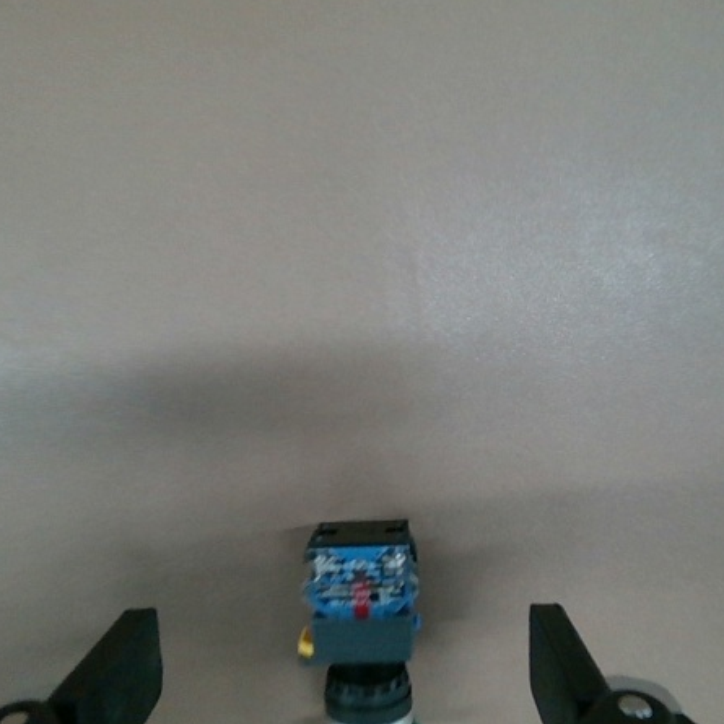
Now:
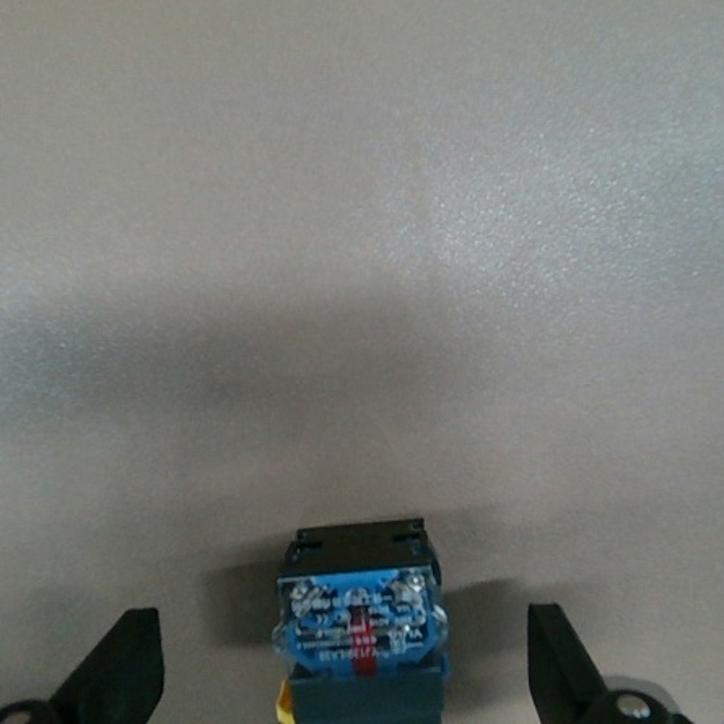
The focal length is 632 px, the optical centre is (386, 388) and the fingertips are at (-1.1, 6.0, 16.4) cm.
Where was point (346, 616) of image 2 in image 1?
[351, 576]
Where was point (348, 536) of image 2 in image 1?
[354, 527]
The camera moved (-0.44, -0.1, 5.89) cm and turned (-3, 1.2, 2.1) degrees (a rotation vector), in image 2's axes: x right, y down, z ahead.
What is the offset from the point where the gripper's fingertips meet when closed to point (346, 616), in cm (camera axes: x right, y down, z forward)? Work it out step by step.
Same point in image 1: (351, 576)
Lens distortion: small
With the camera's turn undone = (351, 576) rotated by (3, -1.2, -2.1) degrees = (345, 542)
Disparity in y = 542 - 616 = -74 px
Pixels from centre = 542 - 388 = 154 px
Depth = (focal length * move down - pixels from centre * move ahead) / disparity = (632 * (-0.1) - 154 * 5.89) / (-74) = (-63.2 - 907.06) / (-74) = -970.26 / (-74) = 13.1 cm
Right of the camera = (x - centre x) * depth / focal length = (346 - 386) * 13.1 / 632 = -0.8 cm
Down from the camera = (y - centre y) * depth / focal length = (616 - 388) * 13.1 / 632 = 4.7 cm
Offset = (right, down, depth) - fingertips = (-0.8, 4.7, 13.1) - (-1.1, 6.0, 16.4) = (0.3, -1.3, -3.3) cm
Would closing now pinch that exact spot? maybe
